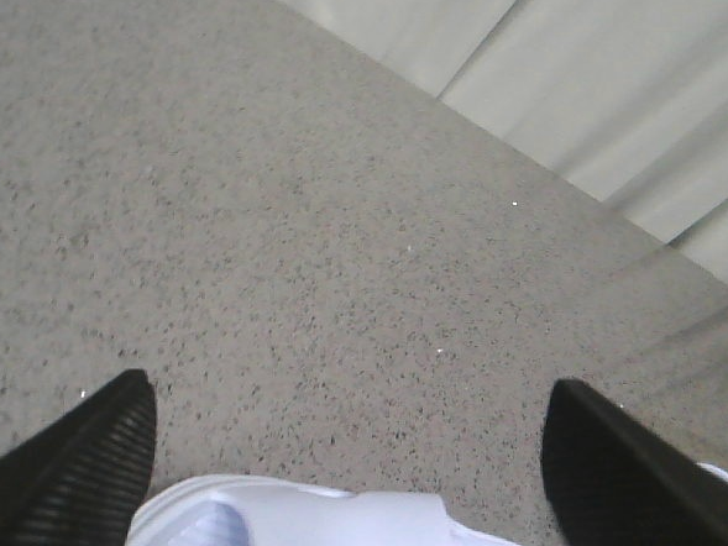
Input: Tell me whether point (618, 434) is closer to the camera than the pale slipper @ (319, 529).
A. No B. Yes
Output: B.
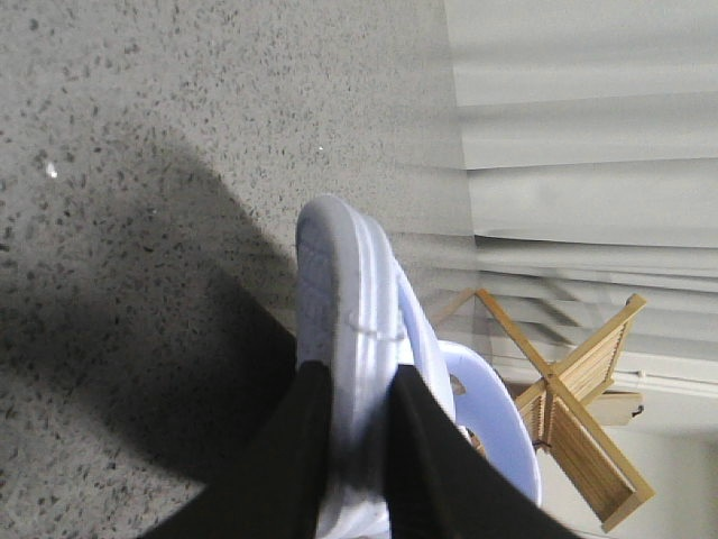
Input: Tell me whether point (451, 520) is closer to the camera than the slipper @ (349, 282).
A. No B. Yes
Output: B.
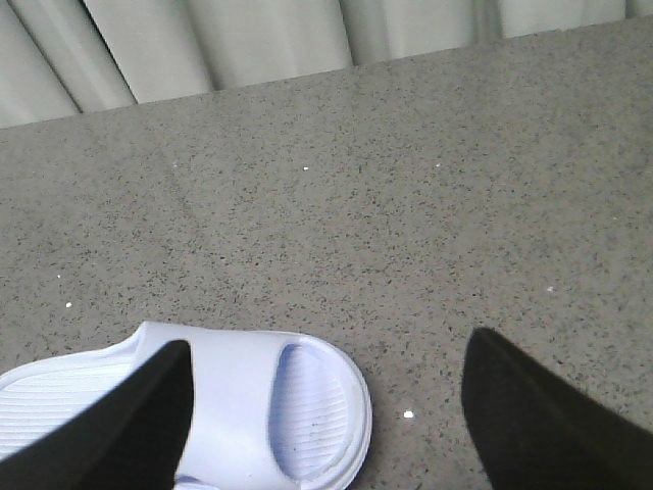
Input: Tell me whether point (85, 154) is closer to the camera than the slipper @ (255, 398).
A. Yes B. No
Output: B.
